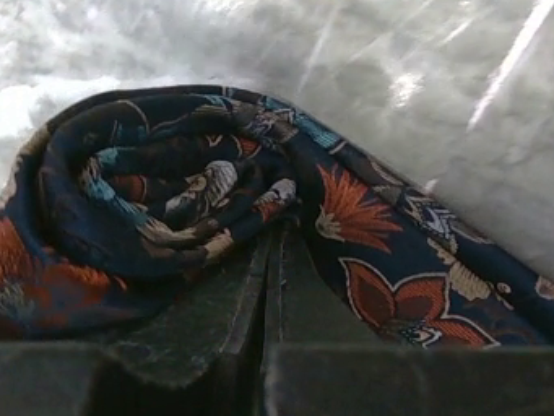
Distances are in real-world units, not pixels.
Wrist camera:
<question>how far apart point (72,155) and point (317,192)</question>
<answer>5.1 cm</answer>
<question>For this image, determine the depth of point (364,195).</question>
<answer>13.3 cm</answer>
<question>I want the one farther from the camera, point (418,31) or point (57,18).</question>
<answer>point (57,18)</answer>
